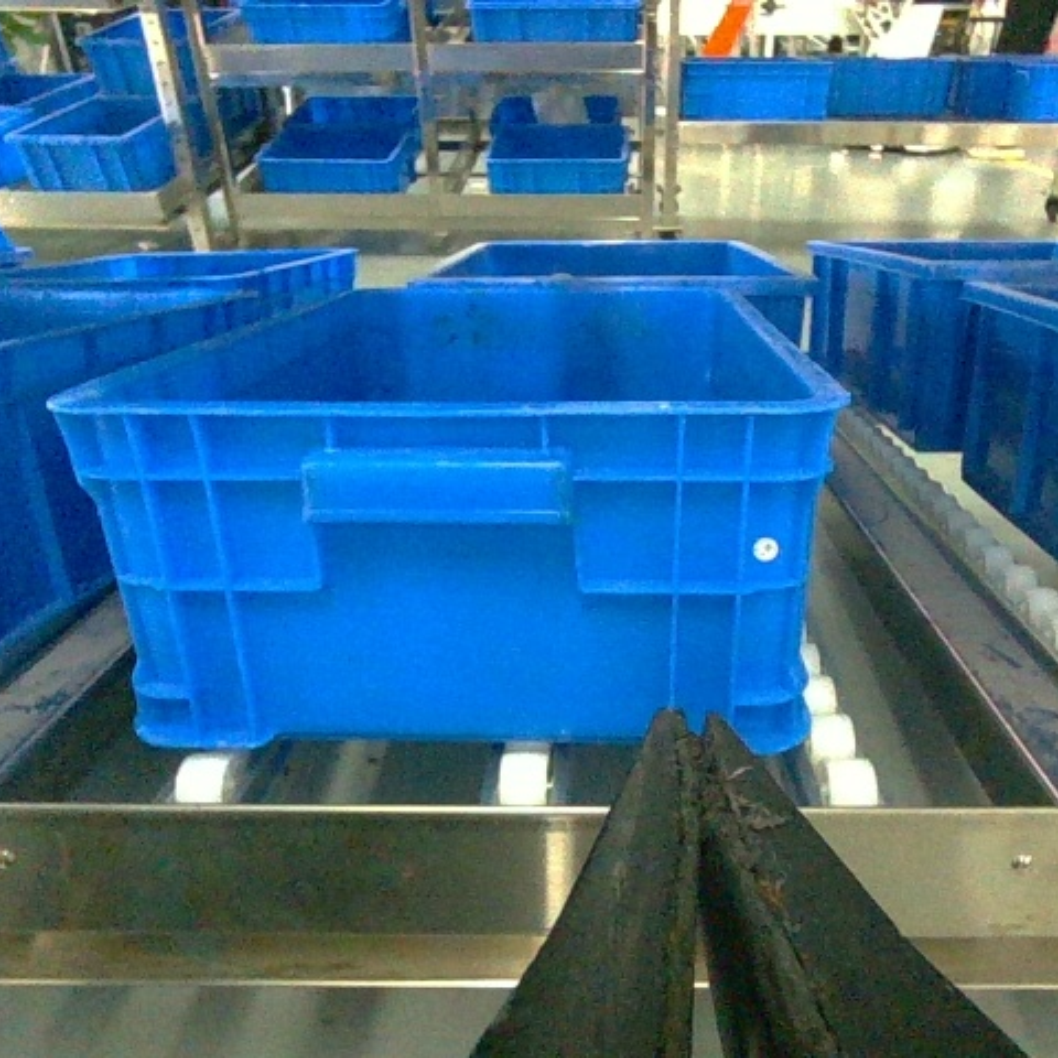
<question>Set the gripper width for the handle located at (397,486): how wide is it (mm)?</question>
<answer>approx. 28 mm</answer>
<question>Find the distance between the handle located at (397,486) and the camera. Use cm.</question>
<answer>approx. 33.9 cm</answer>
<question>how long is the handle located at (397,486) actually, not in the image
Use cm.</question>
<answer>approx. 10.2 cm</answer>
